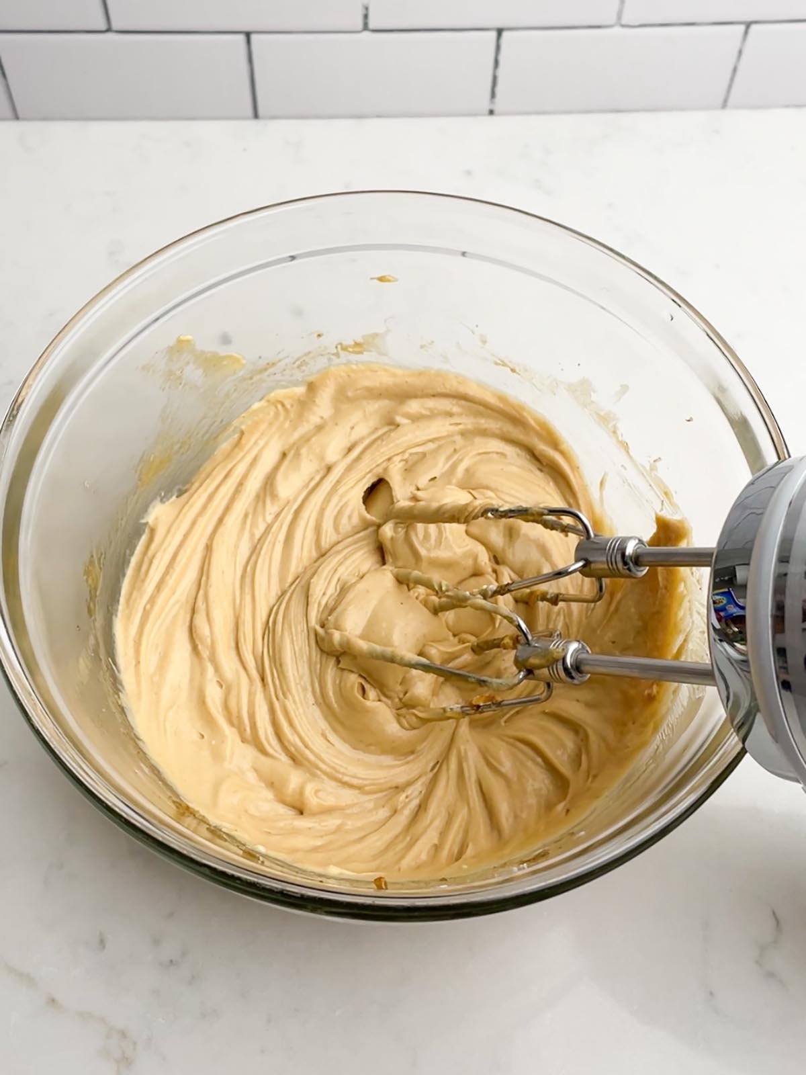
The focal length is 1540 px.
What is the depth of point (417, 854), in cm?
50.0
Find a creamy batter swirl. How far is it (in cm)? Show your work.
Pixel: (334, 575)
Endpoints: (166, 502), (610, 786)
Apparent span = sqrt((610 - 166)^2 + (786 - 502)^2) = 527 px
Actual span ≈ 18.5 cm
Distance = focal length * actual span / apparent span = 1540 * 18.5 / 527 = 54.1 cm
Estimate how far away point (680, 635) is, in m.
0.52
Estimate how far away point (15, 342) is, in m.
0.59
